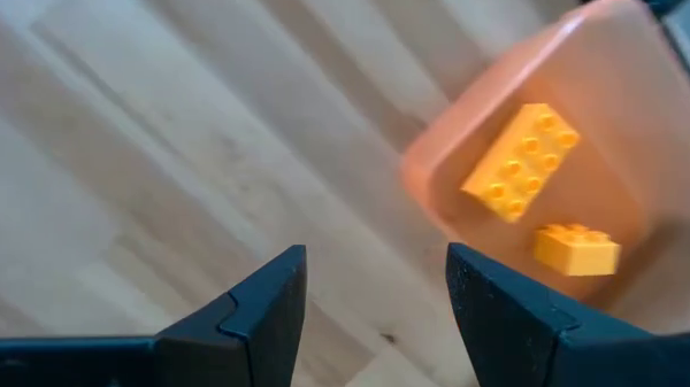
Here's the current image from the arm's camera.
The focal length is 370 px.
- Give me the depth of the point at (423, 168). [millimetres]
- The point at (423, 168) sits 163 millimetres from the camera.
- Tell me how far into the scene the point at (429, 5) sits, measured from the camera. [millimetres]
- The distance between the lens and the point at (429, 5) is 209 millimetres.
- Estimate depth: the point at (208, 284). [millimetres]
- The estimated depth of the point at (208, 284) from the camera is 220 millimetres.
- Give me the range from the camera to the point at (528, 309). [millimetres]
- Relative to the camera, the point at (528, 309) sits at a depth of 66 millimetres.
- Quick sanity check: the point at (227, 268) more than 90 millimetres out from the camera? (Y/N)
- Y
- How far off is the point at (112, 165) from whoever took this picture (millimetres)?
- The point at (112, 165) sits 198 millimetres from the camera.
